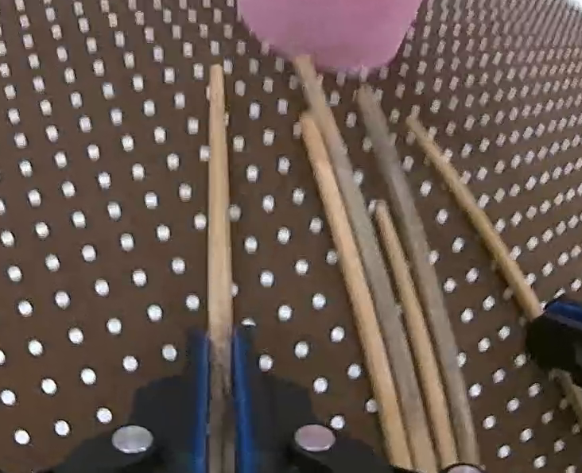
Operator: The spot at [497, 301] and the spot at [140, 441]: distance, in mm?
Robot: Approximately 140 mm.
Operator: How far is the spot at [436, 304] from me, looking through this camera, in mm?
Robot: Approximately 159 mm.
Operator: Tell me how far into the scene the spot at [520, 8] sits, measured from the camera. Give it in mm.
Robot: Approximately 293 mm.
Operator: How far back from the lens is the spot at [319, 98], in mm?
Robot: Approximately 184 mm.
